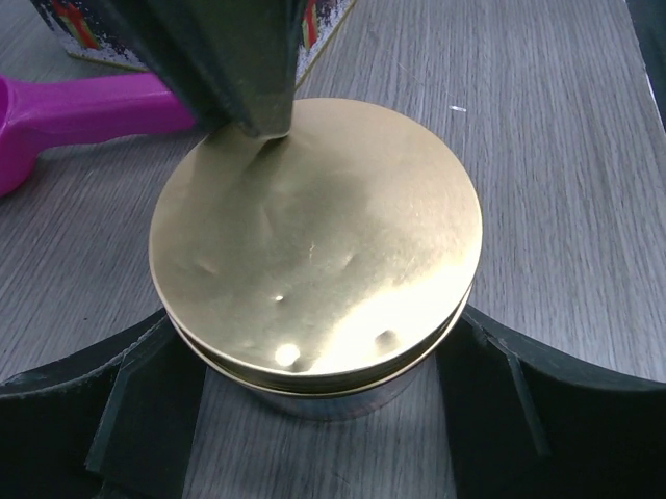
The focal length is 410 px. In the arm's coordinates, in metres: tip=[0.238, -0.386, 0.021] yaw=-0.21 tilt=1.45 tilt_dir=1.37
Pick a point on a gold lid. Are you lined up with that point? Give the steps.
Gold lid: pixel (315, 252)
Spot straight below the gripper: (324, 301)
Offset right in the picture ≈ 0.005 m (as if seen from straight overhead; perspective puts the point's pixel left of the landing spot)
Offset up in the picture ≈ -0.016 m (as if seen from straight overhead; perspective puts the point's pixel above the landing spot)
Picture right, in the arm's axes = (cos(yaw), sin(yaw)) = (cos(-0.21), sin(-0.21)) = (0.978, -0.208)
Picture up, in the arm's axes = (-sin(yaw), cos(yaw)) = (0.208, 0.978)
Move = offset right * picture right + offset up * picture up = 0.005 * (0.978, -0.208) + (-0.016) * (0.208, 0.978) = (0.002, -0.017) m
Target = tip + move = (0.238, -0.386) + (0.002, -0.017) = (0.240, -0.403) m
Length of the move = sqrt(0.002^2 + (-0.017)^2) = 0.017 m
Lined up (within 0.02 m)? 0.017 < 0.02, so yes
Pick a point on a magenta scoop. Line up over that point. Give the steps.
Magenta scoop: pixel (91, 109)
Spot straight below the gripper: (324, 301)
Offset right in the picture ≈ -0.101 m
Offset up in the picture ≈ 0.086 m
Picture right, in the arm's axes = (cos(yaw), sin(yaw)) = (cos(-0.21), sin(-0.21)) = (0.978, -0.208)
Picture up, in the arm's axes = (-sin(yaw), cos(yaw)) = (0.208, 0.978)
Move = offset right * picture right + offset up * picture up = -0.101 * (0.978, -0.208) + 0.086 * (0.208, 0.978) = (-0.081, 0.105) m
Target = tip + move = (0.238, -0.386) + (-0.081, 0.105) = (0.157, -0.281) m
Length of the move = sqrt((-0.081)^2 + 0.105^2) = 0.133 m
Already lined up (within 0.02 m)? 0.133 >= 0.02, so no
